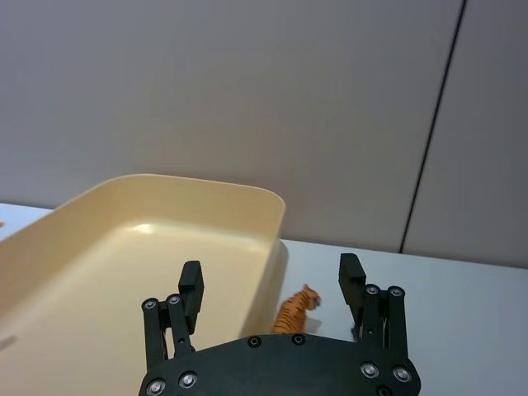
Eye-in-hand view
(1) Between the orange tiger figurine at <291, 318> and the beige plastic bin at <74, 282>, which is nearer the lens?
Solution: The orange tiger figurine.
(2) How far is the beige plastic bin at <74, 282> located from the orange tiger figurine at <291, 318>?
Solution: 265 millimeters.
